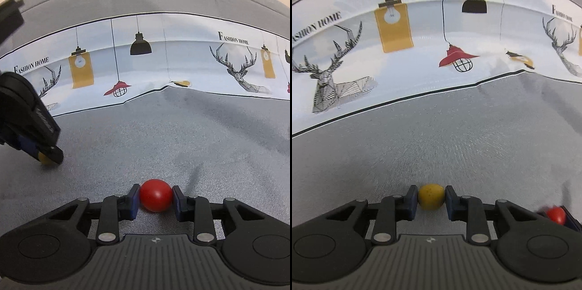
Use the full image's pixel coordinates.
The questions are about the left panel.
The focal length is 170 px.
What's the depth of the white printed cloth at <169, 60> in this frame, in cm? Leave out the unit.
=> 40.8
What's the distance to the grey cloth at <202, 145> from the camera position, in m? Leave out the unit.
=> 0.207
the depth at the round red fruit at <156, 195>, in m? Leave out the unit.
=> 0.122
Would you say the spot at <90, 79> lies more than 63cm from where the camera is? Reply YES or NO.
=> NO
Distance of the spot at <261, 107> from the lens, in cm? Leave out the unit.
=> 29.6
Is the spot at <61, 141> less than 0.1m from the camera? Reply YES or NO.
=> NO
